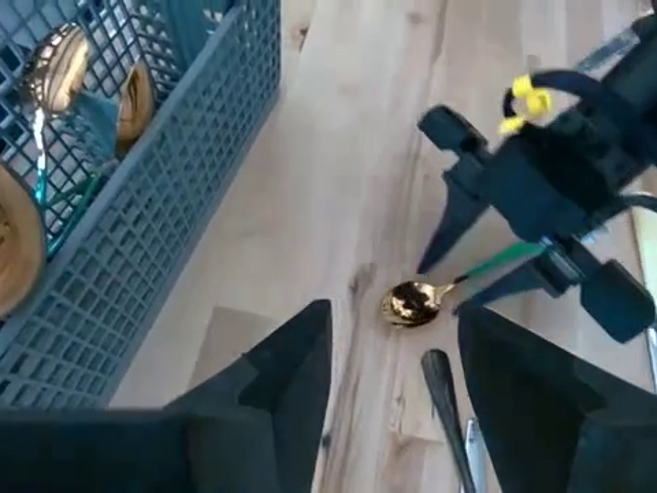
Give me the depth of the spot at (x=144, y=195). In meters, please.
0.227 m.
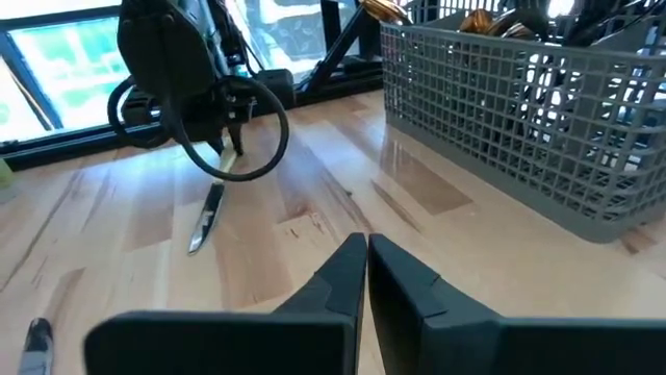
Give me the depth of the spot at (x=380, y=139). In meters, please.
0.435 m.
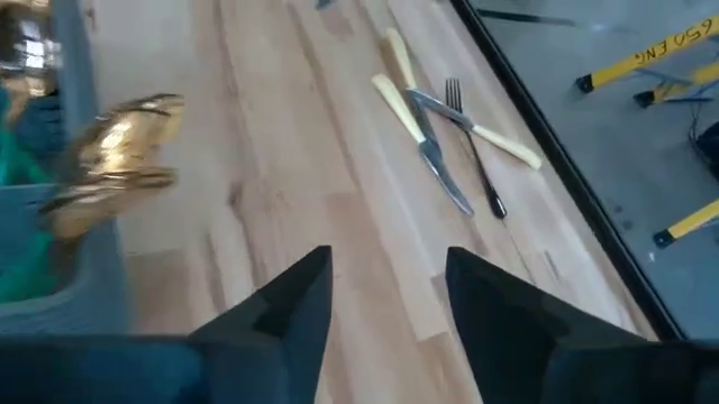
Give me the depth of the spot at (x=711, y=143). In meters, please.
2.263 m.
